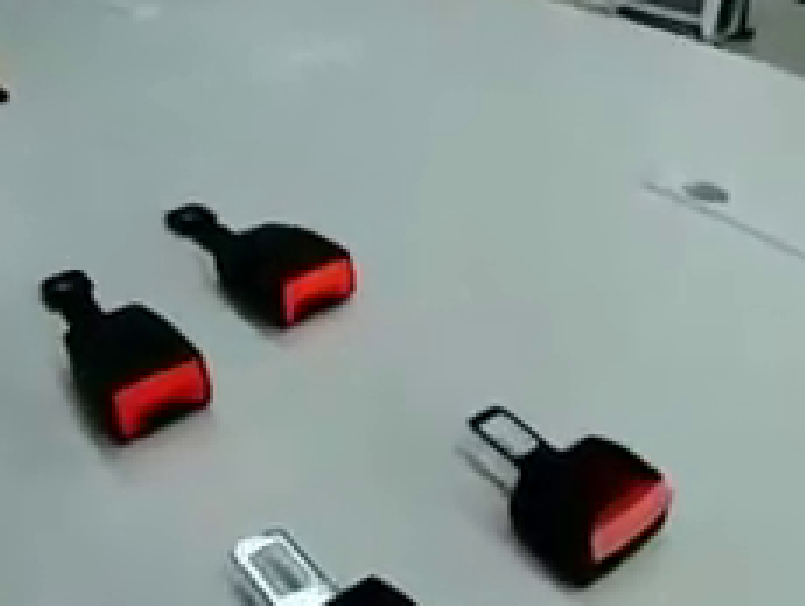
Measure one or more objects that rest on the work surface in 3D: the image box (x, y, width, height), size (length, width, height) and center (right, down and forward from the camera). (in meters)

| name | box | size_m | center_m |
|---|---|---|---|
| black seat belt buckle | [469, 406, 203, 182] | [0.087, 0.047, 0.028] | [0.057, 0.068, 0.274] |

